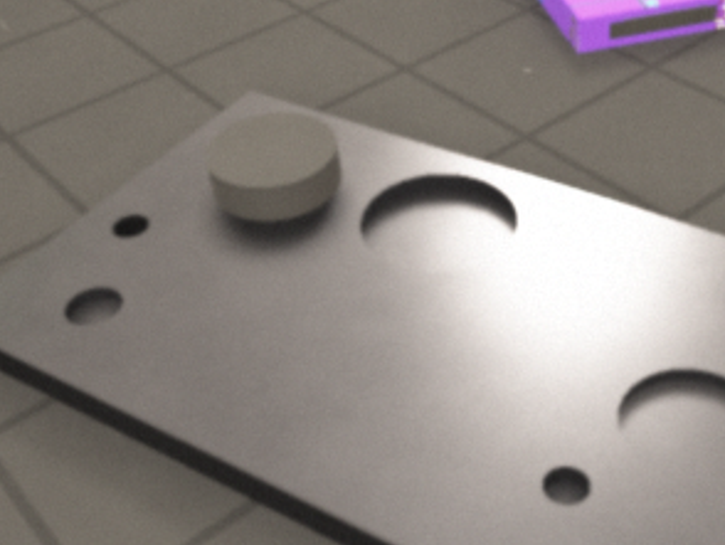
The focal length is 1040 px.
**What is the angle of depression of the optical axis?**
40°

